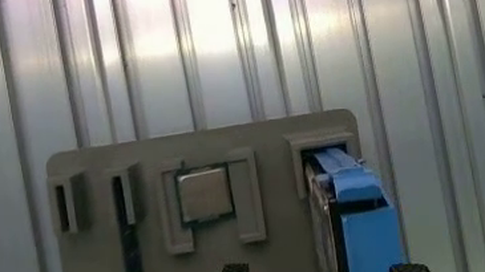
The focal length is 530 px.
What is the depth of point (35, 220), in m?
0.36
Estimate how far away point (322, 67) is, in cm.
36.3
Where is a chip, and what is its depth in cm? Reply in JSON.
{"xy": [201, 194], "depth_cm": 34.0}
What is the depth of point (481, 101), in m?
0.37
